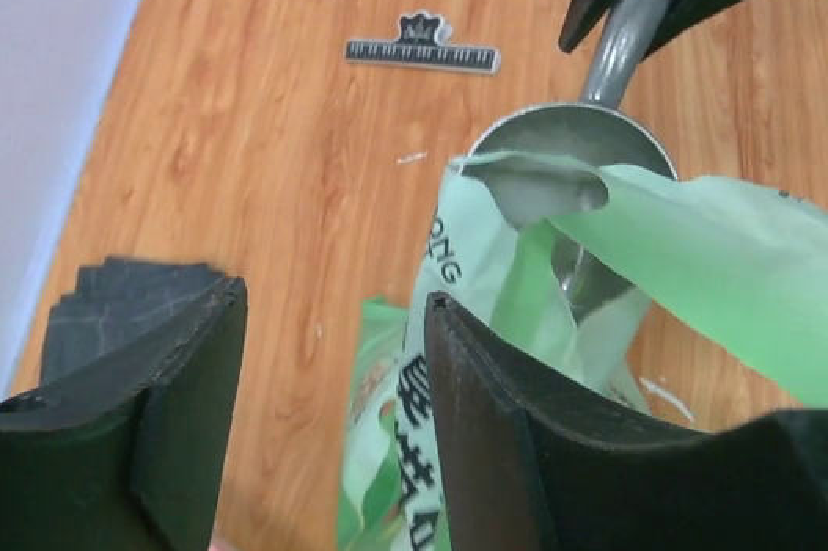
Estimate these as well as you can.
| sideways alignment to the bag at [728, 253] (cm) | right 12 |
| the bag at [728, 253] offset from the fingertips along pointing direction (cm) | 3 |
